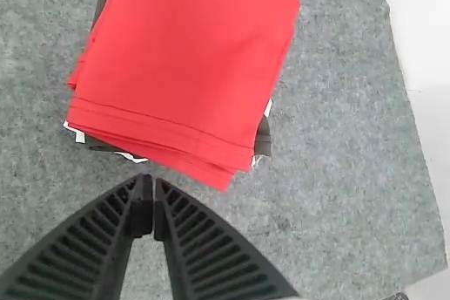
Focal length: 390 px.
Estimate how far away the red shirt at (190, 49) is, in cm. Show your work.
True size ≈ 15.0 cm
Edge pixels: (96, 19), (278, 77)
Size in pixels = √((278 − 96)² + (77 − 19)²) = 191 px
Depth = focal length × true size / size in pixels = 390 × 15.0 / 191 = 30.6 cm
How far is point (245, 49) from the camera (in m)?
0.305
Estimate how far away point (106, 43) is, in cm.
27.2
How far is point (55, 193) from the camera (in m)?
0.302
